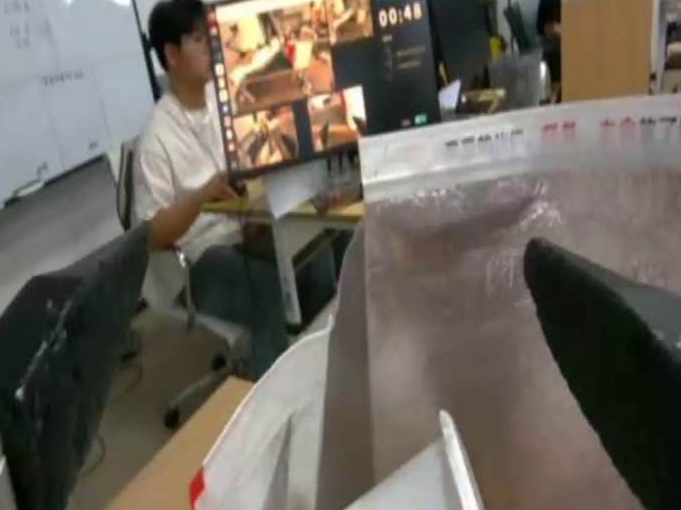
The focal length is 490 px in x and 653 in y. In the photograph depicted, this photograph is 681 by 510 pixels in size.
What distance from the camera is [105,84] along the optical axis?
2.728m

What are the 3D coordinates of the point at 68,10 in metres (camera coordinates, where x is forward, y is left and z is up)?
(2.477, 1.465, 0.991)

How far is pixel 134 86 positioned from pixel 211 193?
1.640m

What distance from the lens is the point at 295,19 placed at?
133.7 cm

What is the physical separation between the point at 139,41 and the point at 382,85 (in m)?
2.099

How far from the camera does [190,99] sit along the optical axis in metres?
1.879

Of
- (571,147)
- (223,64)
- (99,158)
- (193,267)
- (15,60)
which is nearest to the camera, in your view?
(571,147)

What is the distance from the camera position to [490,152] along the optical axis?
0.340m

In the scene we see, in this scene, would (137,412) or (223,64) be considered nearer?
(223,64)

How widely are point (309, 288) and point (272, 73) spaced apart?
1.765ft

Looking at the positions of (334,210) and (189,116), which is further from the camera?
(189,116)

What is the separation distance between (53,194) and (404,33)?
2196 millimetres

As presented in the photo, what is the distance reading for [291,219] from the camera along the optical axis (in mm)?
1415

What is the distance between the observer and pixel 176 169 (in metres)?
1.811

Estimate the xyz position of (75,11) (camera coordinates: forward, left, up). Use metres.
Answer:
(2.519, 1.449, 1.002)

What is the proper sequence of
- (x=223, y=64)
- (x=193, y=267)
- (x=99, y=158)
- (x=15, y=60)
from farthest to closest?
(x=99, y=158) > (x=15, y=60) > (x=193, y=267) > (x=223, y=64)

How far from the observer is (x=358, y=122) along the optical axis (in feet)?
4.510

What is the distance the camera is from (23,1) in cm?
227.3

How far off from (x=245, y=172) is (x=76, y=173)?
1758 millimetres

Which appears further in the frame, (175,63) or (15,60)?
(15,60)

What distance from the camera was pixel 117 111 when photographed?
2.800 metres

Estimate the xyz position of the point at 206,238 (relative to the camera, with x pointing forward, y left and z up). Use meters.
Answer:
(1.777, 0.501, 0.047)

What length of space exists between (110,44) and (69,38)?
0.848 feet
